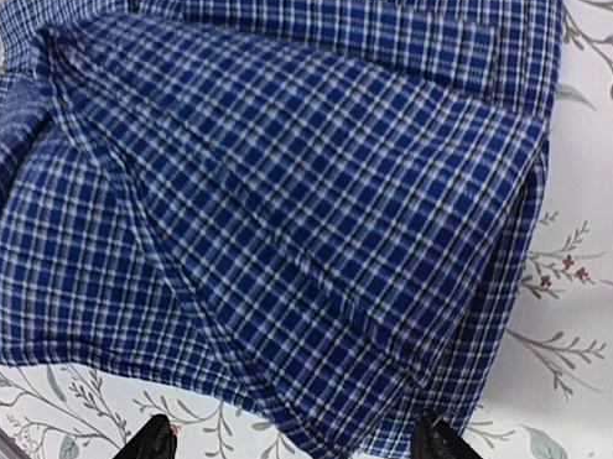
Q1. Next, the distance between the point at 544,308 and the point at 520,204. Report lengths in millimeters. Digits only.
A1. 39

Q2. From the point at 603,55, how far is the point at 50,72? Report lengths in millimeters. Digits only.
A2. 178

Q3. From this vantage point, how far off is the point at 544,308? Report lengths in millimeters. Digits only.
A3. 123

